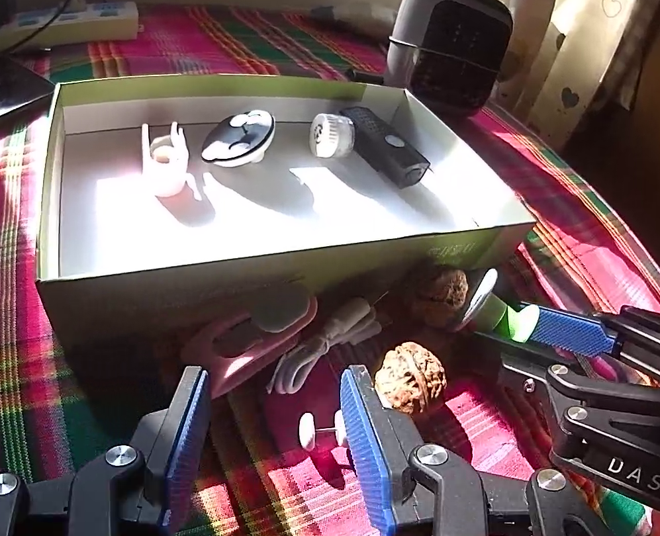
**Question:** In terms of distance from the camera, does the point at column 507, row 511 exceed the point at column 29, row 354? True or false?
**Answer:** false

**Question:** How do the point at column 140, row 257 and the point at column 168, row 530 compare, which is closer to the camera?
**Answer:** the point at column 168, row 530

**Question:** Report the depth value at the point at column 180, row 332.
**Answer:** 0.142m

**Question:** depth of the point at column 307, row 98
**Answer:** 0.257m

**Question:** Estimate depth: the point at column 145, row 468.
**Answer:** 0.070m

